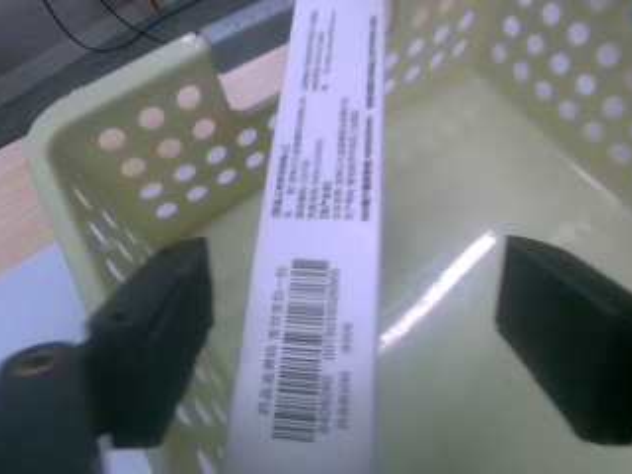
(1) Can you estimate how long the barcode @ (295,409) is (cm)? Digits only.
Solution: 3.5
(2) Depth of the barcode @ (295,409) from the viewer (cm)? Digits only.
Solution: 8.1
